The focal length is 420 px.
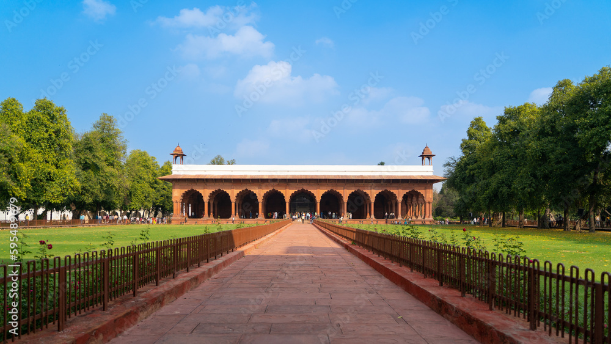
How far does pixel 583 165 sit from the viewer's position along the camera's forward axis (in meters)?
22.1

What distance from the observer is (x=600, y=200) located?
91.2 ft

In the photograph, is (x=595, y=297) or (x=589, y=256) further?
(x=589, y=256)

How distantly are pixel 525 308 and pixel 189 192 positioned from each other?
46.6 meters

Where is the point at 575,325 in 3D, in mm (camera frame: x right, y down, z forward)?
(2116, 1208, 3262)

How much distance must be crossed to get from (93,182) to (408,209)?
3634cm

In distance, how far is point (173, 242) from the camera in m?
6.95

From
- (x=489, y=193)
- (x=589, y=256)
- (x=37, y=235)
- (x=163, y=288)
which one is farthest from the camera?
(x=489, y=193)

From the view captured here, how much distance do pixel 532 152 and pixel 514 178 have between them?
205 inches

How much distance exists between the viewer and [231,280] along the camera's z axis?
25.5ft

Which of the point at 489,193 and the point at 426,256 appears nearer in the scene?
the point at 426,256

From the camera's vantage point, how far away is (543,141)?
23.6m

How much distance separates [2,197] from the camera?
27922 millimetres

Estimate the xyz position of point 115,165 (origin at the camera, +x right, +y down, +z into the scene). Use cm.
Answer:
(-1996, -64, 4375)

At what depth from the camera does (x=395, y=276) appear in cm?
743

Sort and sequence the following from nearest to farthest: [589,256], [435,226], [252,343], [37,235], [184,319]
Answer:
1. [252,343]
2. [184,319]
3. [589,256]
4. [37,235]
5. [435,226]

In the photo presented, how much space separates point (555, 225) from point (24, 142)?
45.3 meters

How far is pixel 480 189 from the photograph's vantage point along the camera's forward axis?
32688 mm

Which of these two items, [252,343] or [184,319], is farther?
[184,319]

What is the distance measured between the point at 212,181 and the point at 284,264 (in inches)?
1501

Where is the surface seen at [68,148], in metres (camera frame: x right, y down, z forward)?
(-18.36, -1.84, 32.16)

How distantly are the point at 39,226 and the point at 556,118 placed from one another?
3564cm

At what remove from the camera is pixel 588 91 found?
21.8 meters
